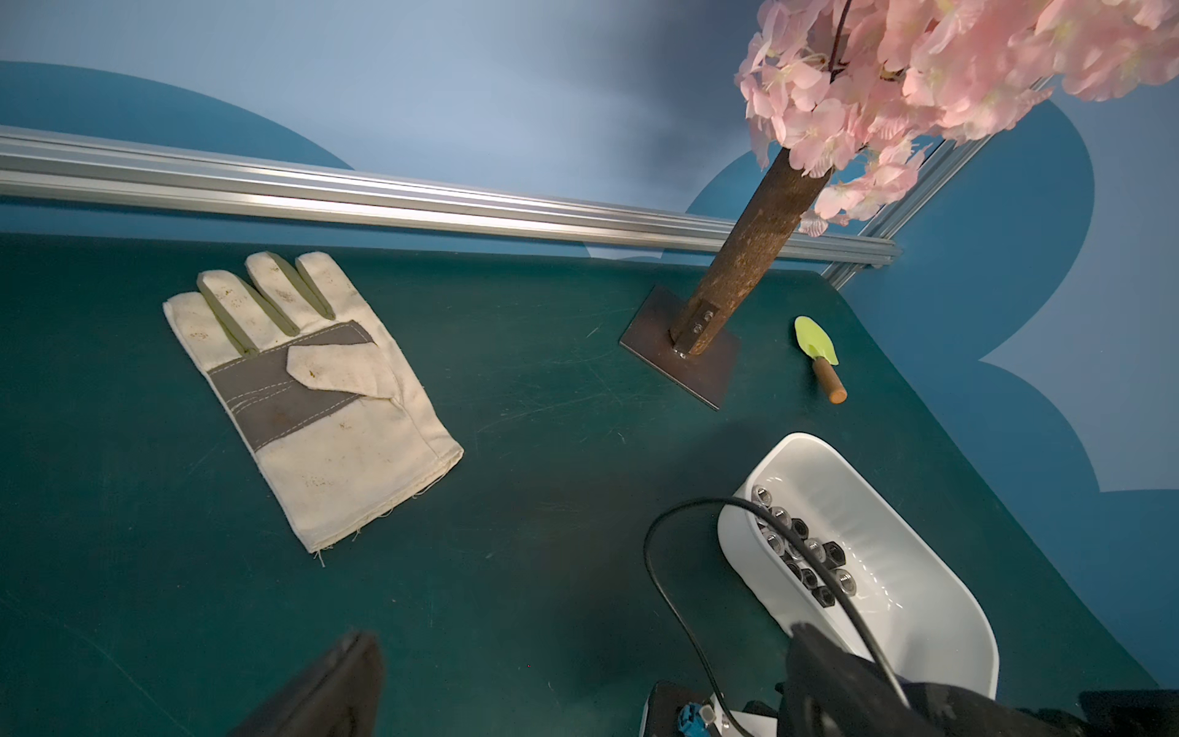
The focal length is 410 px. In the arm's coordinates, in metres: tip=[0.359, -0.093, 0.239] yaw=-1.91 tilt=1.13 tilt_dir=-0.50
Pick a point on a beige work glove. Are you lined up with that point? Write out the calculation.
Beige work glove: at (306, 396)
Where the gripper would land if lowered straight down: (468, 686)
Offset right in the picture ≈ -0.154 m
Offset up in the picture ≈ 0.175 m
Picture right, in the arm's axes = (cos(yaw), sin(yaw)) = (cos(-1.91), sin(-1.91)) = (-0.333, -0.943)
Picture up, in the arm's axes = (-sin(yaw), cos(yaw)) = (0.943, -0.333)
Move = offset right × picture right + offset up × picture up = -0.154 × (-0.333, -0.943) + 0.175 × (0.943, -0.333) = (0.216, 0.087) m
New position = tip + move = (0.359, -0.093) + (0.216, 0.087) = (0.575, -0.006) m
Length of the move = √(0.216² + 0.087²) = 0.233 m
Lined up (within 0.02 m)? 0.233 ≥ 0.02, so no
